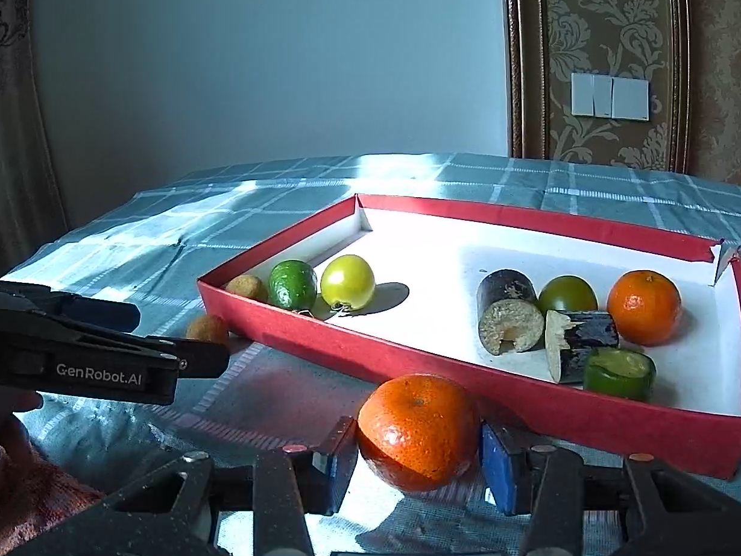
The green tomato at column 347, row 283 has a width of 3.4 centimeters.
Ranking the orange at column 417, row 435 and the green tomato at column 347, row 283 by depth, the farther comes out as the green tomato.
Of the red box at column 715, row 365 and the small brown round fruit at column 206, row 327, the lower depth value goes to the red box.
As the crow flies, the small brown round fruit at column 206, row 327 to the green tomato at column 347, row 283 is 8.9 centimeters.
